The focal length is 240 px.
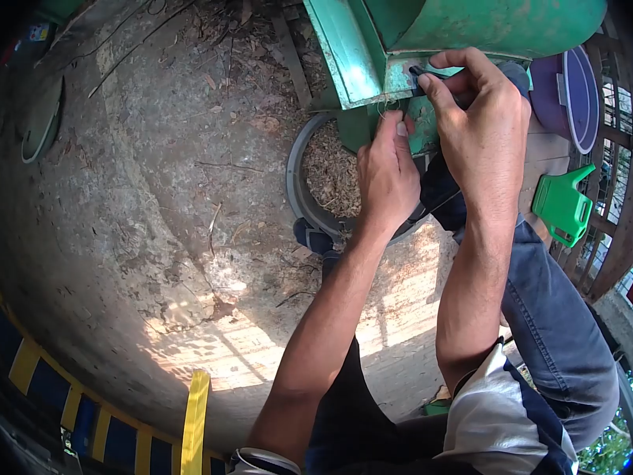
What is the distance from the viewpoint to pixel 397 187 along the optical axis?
241mm

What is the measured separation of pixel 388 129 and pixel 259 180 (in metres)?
0.78

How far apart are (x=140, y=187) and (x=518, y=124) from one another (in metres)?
1.20

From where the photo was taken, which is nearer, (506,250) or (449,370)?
(506,250)

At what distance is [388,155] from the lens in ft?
0.77

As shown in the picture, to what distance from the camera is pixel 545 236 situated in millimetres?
805

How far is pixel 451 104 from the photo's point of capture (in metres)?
0.15

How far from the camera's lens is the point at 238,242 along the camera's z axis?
41.72 inches

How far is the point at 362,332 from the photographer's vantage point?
4.943ft

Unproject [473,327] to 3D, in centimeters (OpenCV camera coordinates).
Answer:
(17.0, 9.7, 21.1)

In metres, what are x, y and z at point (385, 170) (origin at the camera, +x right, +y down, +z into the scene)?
(0.070, -0.069, 0.238)

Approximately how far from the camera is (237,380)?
165.8 cm

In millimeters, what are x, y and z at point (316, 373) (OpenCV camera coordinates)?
(-1, 174, 276)

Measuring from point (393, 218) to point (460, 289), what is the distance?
10.6 cm

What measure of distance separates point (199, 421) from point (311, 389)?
63.09 inches

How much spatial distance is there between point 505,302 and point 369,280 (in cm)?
18.8

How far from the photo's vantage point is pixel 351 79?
0.600 feet

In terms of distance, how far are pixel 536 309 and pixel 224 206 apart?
1037 mm

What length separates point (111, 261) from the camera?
3.271 feet
